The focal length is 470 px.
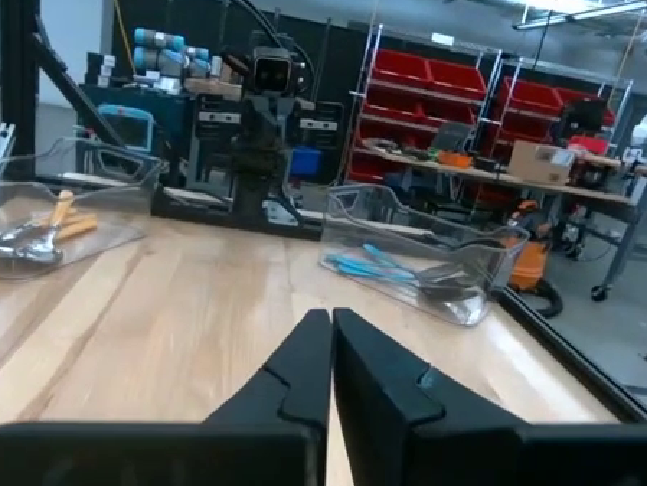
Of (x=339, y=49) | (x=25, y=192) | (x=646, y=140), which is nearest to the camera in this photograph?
(x=25, y=192)

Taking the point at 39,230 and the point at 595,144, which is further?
the point at 595,144

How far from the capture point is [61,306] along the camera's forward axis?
425mm

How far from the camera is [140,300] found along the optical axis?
46.7 cm

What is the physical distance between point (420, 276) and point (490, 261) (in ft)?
0.313

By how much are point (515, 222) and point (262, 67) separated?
319.8 centimetres

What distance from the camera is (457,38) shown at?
16.286 ft

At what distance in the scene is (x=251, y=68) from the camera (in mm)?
569

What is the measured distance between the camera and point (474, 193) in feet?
12.002

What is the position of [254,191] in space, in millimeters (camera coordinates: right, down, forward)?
(-113, -84, 746)

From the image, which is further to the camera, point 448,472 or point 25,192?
point 25,192

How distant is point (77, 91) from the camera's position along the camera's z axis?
0.654 m

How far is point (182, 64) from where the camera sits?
2.704 meters

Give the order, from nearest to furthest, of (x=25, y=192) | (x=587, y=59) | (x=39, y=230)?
(x=39, y=230)
(x=25, y=192)
(x=587, y=59)

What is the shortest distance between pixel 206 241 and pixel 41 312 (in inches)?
11.17

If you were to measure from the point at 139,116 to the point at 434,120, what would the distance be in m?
3.275

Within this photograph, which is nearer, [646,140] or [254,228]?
[254,228]

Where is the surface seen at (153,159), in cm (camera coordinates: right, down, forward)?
(-24.4, -12.0, 64.7)

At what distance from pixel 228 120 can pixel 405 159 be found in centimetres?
276.3

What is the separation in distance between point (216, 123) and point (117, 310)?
26.2cm

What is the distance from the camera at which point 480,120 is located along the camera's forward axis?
194.72 inches

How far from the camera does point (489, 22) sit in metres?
4.972

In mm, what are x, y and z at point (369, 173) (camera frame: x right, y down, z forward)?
(431, -668, 4564)
